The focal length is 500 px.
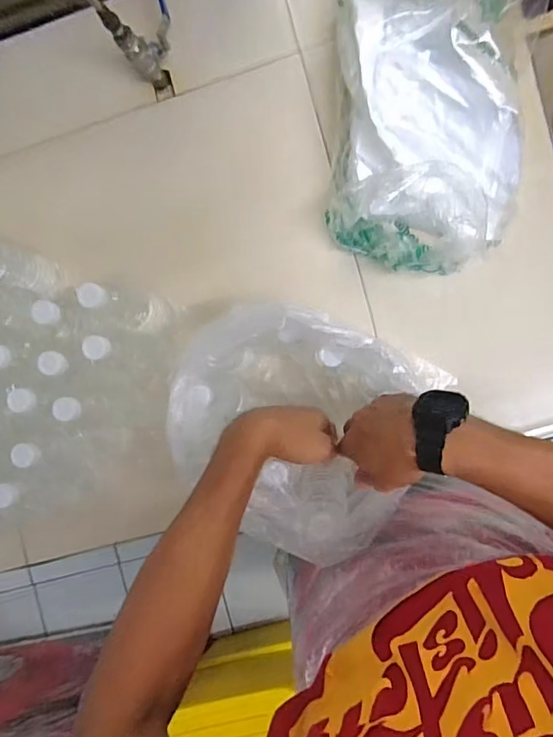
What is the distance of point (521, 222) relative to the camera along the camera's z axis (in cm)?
66.4

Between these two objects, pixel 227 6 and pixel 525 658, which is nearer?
pixel 525 658

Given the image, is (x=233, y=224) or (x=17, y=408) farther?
(x=233, y=224)

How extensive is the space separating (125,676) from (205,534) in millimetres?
114

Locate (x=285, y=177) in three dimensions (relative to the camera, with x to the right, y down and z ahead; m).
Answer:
(0.018, -0.274, 0.748)

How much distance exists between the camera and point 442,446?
375 millimetres

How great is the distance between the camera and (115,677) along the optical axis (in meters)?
0.34

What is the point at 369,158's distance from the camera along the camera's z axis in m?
0.65

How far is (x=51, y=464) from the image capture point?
68.4 cm

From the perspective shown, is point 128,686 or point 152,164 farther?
point 152,164

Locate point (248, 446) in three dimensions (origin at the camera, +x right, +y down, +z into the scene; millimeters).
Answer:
(-23, 72, 447)

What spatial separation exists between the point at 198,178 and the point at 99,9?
0.22 m

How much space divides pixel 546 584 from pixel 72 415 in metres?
0.50

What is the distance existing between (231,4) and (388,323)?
0.51 metres

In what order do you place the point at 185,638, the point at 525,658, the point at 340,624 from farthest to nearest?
the point at 340,624
the point at 185,638
the point at 525,658

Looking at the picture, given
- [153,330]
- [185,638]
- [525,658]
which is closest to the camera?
[525,658]

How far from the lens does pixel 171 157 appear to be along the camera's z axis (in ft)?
2.52

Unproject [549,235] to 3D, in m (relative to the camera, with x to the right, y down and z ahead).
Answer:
(0.372, -0.177, 0.655)

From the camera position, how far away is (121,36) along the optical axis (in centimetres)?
68.0

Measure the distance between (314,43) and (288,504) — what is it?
62.5 cm

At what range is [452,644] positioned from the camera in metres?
0.31

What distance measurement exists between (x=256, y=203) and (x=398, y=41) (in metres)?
0.28

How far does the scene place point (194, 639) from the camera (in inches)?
14.81
